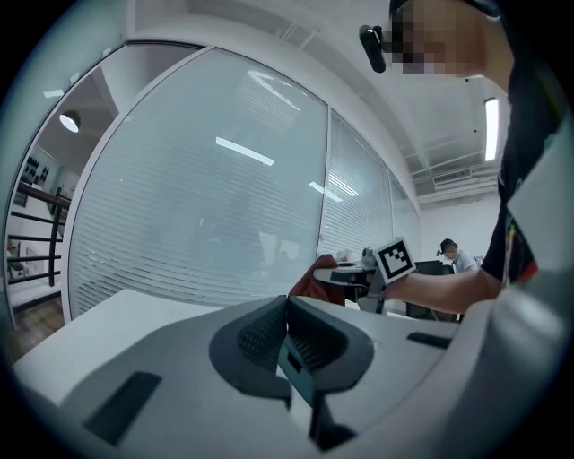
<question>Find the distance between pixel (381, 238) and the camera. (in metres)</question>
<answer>Maybe 1.153 metres.</answer>
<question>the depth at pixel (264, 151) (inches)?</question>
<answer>Roughly 23.8 inches.</answer>
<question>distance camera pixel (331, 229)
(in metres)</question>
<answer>It's roughly 0.768 metres from the lens.</answer>
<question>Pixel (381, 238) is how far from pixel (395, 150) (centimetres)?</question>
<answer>They're about 242.4 centimetres apart.</answer>
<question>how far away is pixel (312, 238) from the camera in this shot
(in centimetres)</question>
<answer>I'd estimate 69.2 centimetres.</answer>
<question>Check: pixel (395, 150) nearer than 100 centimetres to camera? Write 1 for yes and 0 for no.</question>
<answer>0</answer>
